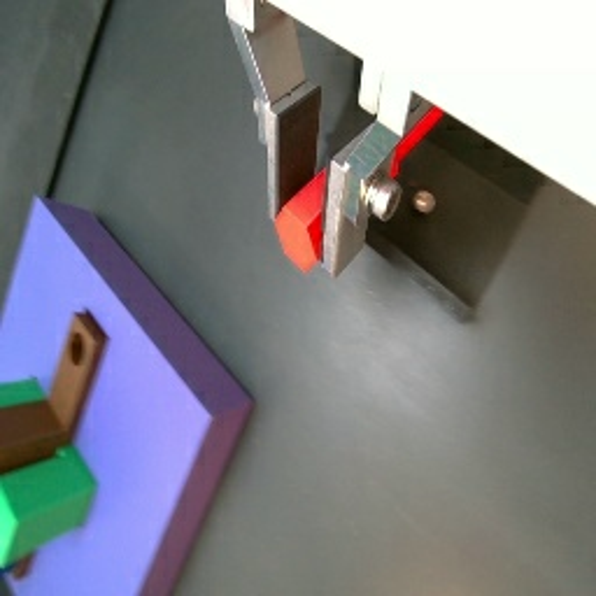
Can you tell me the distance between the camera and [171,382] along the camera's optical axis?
24.1cm

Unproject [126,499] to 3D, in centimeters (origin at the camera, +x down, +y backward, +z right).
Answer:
(10.6, -25.7, -11.7)

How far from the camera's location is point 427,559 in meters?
0.218

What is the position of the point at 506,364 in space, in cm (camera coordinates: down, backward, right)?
(2.7, -20.2, 12.0)

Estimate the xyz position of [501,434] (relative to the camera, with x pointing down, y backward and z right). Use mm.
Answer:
(56, -202, 118)

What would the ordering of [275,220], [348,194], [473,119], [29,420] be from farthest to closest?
[29,420] → [275,220] → [348,194] → [473,119]

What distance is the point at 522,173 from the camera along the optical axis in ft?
0.617

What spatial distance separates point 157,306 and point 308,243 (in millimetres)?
189

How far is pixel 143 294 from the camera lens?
29.4 centimetres

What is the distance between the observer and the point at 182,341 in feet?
0.906

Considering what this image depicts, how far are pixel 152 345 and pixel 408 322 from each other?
0.170m

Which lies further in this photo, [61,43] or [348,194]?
[61,43]

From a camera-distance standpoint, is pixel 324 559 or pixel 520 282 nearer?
pixel 520 282

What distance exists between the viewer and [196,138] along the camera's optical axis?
0.307 metres

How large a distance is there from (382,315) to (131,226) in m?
0.240

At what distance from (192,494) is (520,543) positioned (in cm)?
20.2

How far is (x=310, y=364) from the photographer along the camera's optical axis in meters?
0.255

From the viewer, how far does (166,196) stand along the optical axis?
0.320 metres

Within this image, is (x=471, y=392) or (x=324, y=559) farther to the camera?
(x=324, y=559)

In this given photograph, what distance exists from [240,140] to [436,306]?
173 mm

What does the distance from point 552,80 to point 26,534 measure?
311 mm

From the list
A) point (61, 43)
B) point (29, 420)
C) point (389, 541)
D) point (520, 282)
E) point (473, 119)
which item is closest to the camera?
point (473, 119)

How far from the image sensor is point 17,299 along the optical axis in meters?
0.324
